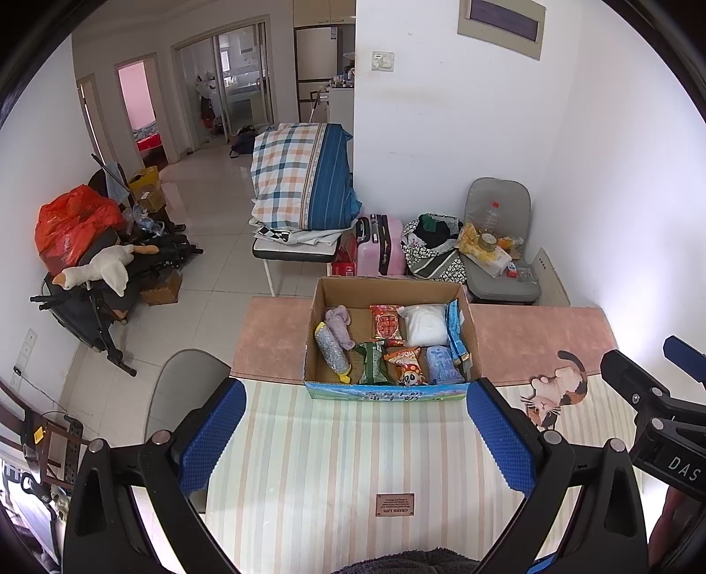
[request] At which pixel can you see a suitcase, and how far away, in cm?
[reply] <379, 247>, 116.0 cm
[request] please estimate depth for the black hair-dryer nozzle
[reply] Not found
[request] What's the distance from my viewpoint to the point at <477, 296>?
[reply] 111.5 cm
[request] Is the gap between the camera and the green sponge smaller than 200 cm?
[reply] Not in this picture
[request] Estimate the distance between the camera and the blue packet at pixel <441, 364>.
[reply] 53.3 cm
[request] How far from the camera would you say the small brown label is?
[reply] 39.9 cm
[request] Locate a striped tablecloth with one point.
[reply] <335, 477>
